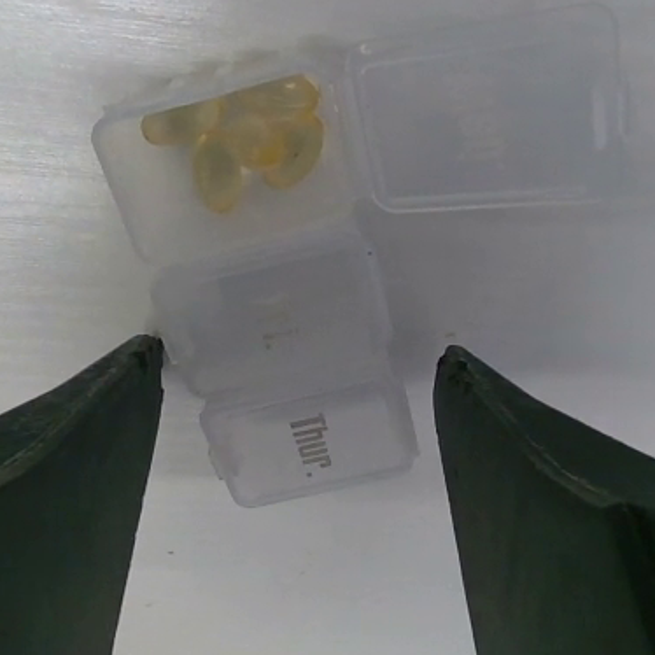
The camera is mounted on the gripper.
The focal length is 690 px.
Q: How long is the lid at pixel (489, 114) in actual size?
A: Best guess, 0.05 meters.
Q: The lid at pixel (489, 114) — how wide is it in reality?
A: roughly 0.04 meters
